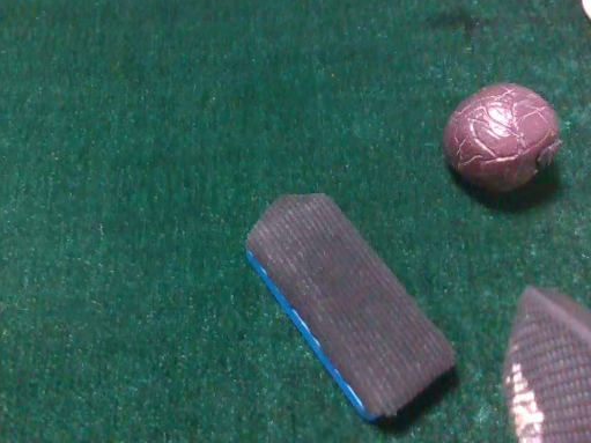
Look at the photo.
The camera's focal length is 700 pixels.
To help a person at the camera spot the block at (347, 304), should I tell them it's right or left of the ball? -> left
Suppose the camera were aimed squarely at the block at (347, 304). Which way, left or right, should it pan to center the ball? -> right
